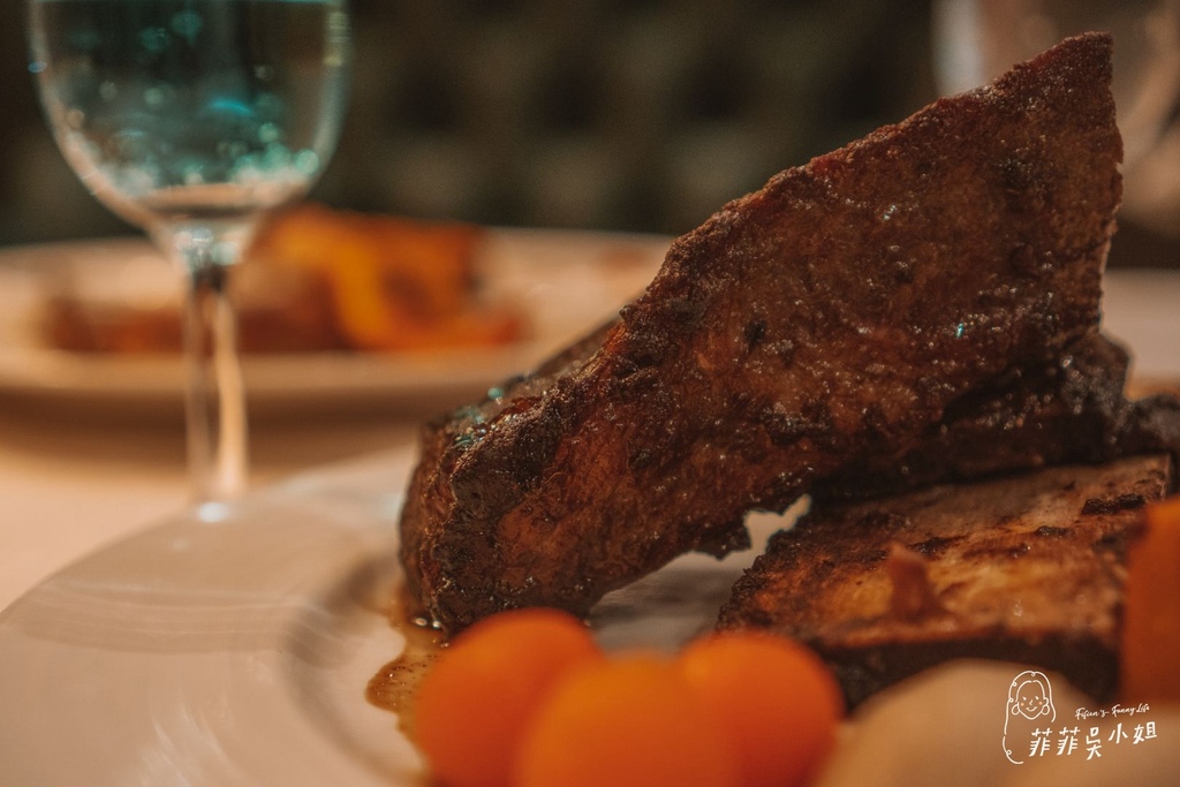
[INFO] depth separation the spot at <925, 473> to the glass stem at <211, 365>: 0.105 meters
[INFO] depth separation the spot at <566, 581> to the blurred food on background plate at <318, 293>: 0.234 meters
[INFO] depth at the seared steak slice at <785, 347>: 0.292 meters
[INFO] estimated depth of the spot at <826, 445>: 0.295 meters
[INFO] depth of the spot at <469, 588>: 0.288 meters
[INFO] direct distance the glass stem at <211, 365>–the blurred food on background plate at <318, 293>: 0.109 meters
[INFO] spatial distance the seared steak slice at <785, 347> to the spot at <826, 445>: 0.018 meters
